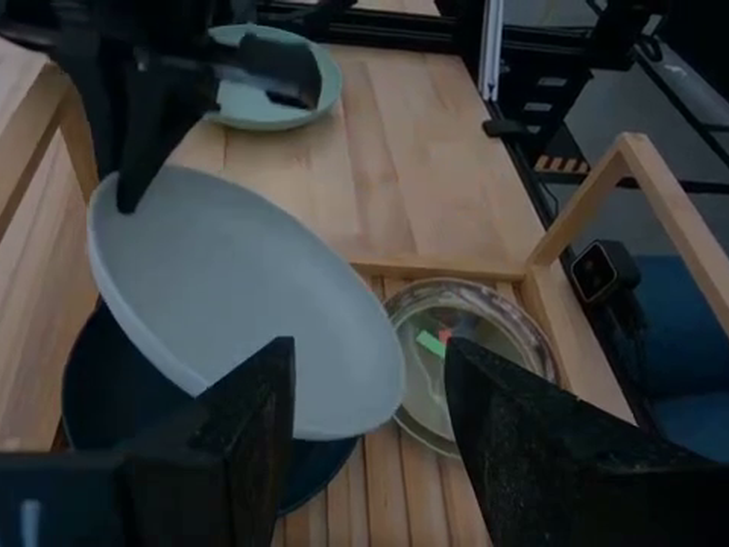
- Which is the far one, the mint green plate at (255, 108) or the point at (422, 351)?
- the mint green plate at (255, 108)
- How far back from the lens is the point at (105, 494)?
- 3.3 cm
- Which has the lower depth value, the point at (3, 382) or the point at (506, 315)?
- the point at (3, 382)
